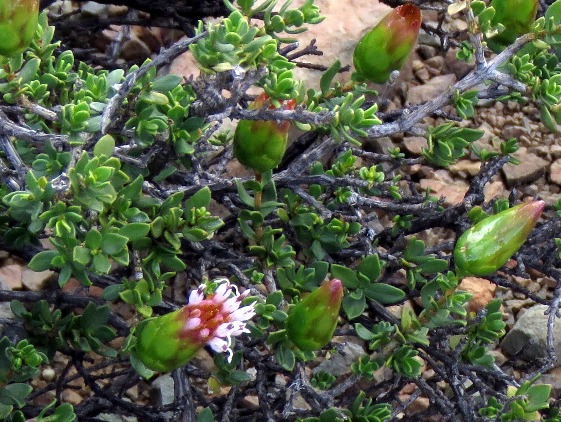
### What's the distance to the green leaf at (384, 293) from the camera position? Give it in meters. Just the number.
0.195

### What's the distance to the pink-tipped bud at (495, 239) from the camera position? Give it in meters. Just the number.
0.172

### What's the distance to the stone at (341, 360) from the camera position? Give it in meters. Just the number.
0.243

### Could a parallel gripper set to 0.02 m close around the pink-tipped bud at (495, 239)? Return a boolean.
True

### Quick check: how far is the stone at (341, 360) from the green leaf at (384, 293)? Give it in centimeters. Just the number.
5.5

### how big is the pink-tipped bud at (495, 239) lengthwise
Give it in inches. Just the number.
0.9

